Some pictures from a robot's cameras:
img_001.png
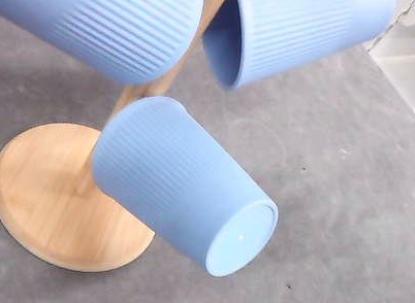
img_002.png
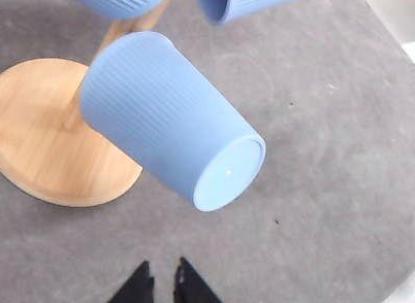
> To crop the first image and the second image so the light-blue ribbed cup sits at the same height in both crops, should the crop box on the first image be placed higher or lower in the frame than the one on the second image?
lower
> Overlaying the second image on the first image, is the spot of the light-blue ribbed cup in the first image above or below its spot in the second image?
below
